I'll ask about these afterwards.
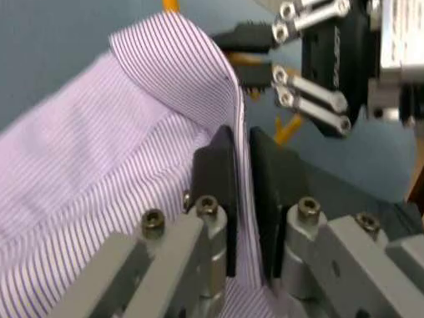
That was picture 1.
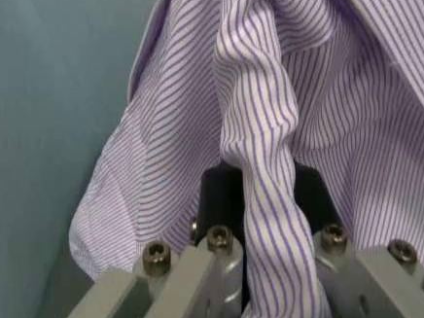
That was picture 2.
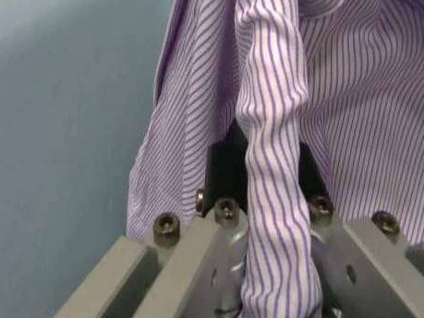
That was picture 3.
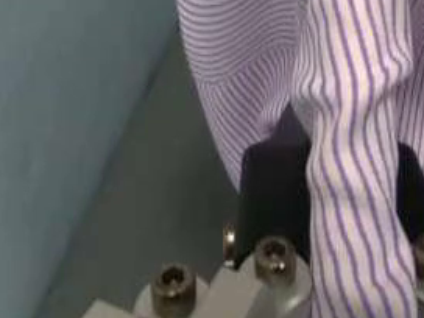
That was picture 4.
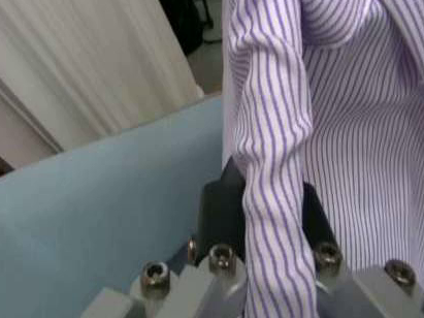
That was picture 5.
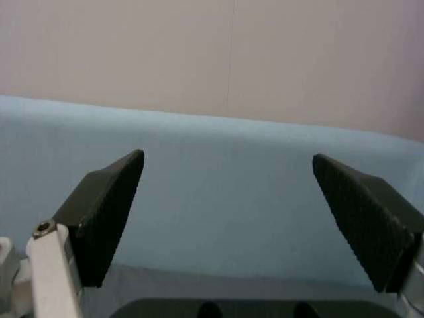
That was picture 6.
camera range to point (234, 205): 33 cm
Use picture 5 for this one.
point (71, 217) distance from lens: 62 cm
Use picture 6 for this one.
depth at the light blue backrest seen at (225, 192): 32 cm
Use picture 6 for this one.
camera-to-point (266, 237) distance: 34 cm
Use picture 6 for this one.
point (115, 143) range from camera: 32 cm
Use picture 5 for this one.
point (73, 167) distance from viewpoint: 62 cm
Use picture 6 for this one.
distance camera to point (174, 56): 41 cm
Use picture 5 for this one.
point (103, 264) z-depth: 68 cm
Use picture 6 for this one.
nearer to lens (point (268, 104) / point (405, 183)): point (405, 183)
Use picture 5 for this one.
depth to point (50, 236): 62 cm
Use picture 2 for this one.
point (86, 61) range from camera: 60 cm
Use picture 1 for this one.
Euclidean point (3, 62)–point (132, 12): 26 cm
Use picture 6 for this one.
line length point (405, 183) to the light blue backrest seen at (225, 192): 27 cm
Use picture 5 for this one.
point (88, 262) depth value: 67 cm
